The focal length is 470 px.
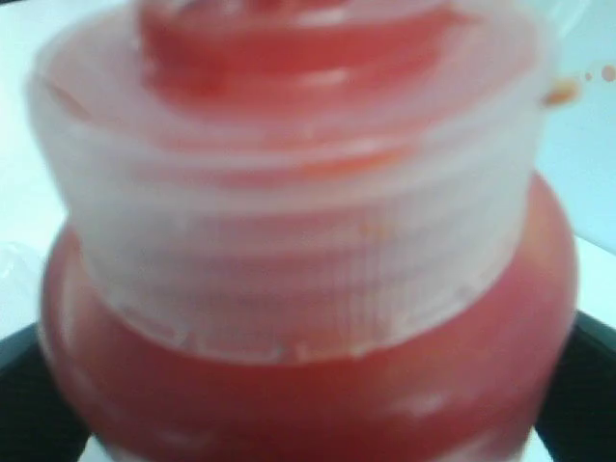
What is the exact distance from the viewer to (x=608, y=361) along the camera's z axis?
0.085 meters

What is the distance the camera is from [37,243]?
30.3 cm

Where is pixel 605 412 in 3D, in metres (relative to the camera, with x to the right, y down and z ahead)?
(0.053, 0.032, 0.086)

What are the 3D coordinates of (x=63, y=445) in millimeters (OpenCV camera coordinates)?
(-49, 43, 98)

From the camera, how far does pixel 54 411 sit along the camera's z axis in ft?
0.310

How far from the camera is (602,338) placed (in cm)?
9.1

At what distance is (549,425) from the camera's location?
0.104 metres

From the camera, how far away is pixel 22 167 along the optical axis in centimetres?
37.3

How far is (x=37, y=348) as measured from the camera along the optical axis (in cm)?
9.2

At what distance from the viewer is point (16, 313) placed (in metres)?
0.260

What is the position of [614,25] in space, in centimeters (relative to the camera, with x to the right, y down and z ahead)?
(14.7, -9.9, 22.6)

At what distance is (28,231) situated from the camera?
1.028 ft
